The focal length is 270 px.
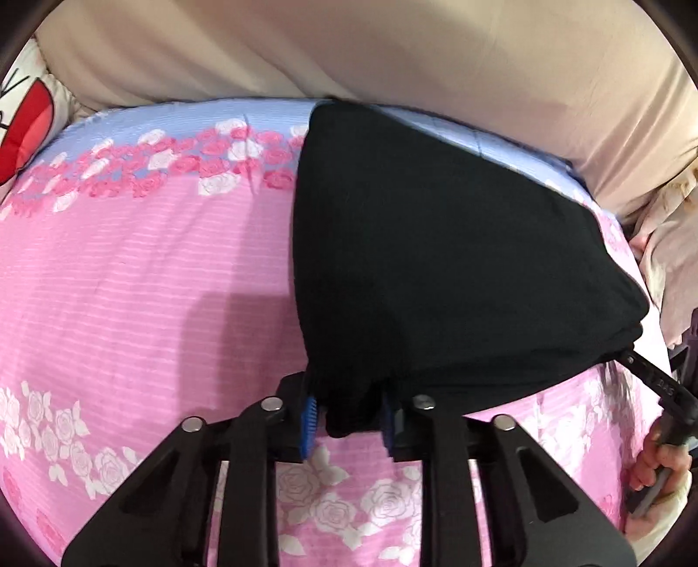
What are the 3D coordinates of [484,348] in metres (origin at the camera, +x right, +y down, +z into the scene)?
(0.085, 0.039, 0.148)

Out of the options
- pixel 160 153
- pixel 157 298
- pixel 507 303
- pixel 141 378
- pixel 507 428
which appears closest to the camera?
pixel 507 428

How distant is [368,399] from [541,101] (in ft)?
1.25

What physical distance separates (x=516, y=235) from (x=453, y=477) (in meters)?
0.22

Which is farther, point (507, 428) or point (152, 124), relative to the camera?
point (152, 124)

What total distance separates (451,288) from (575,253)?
0.625 ft

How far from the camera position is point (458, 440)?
0.06 metres

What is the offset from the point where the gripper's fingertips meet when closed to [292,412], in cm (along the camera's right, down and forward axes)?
(-1.8, 0.6, -5.3)

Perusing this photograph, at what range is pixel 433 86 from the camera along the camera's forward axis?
0.26 metres

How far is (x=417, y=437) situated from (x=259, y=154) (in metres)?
0.26

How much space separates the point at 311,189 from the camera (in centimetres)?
17.0

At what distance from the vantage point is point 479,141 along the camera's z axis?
13.16 inches

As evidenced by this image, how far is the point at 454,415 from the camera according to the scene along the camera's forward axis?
7.1 cm

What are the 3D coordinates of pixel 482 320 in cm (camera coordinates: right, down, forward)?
(8.7, 2.3, 15.8)

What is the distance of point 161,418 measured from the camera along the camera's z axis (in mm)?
100

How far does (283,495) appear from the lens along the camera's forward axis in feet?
0.32

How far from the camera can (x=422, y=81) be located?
0.26m

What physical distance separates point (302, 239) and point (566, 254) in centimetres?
25.8

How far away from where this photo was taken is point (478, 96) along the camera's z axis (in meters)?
0.25

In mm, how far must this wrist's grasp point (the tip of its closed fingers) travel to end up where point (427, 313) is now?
54

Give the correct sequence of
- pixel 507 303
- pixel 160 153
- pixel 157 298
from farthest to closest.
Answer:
1. pixel 160 153
2. pixel 507 303
3. pixel 157 298

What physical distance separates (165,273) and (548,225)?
344 millimetres

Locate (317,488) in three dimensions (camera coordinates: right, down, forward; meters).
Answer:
(-0.015, 0.098, 0.101)

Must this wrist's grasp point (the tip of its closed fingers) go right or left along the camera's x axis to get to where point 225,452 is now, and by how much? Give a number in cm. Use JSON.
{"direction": "left", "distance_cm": 3.8}

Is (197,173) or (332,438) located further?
(197,173)

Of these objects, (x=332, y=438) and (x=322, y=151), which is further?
(x=322, y=151)

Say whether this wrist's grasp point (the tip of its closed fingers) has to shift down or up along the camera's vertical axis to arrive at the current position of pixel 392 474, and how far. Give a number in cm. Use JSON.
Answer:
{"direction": "down", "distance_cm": 6.2}
